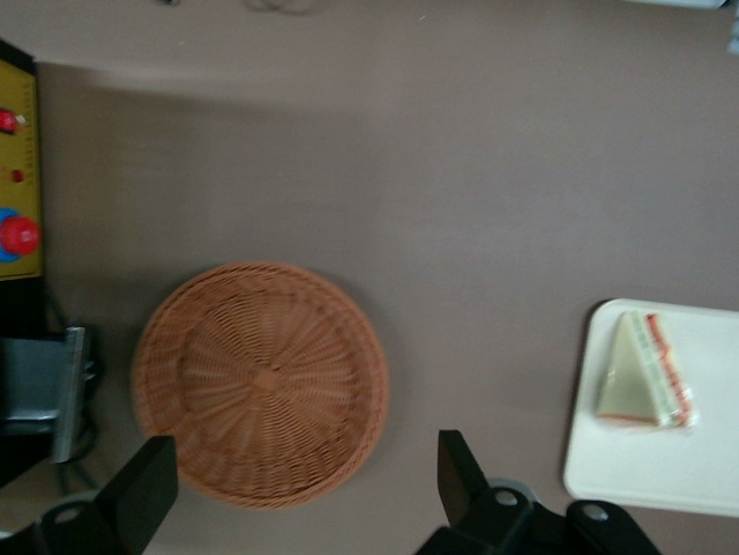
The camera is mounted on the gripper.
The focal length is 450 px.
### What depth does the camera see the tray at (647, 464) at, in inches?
~22.8 inches

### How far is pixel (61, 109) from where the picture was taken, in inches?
~20.9 inches

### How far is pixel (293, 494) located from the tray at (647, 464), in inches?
~17.9 inches

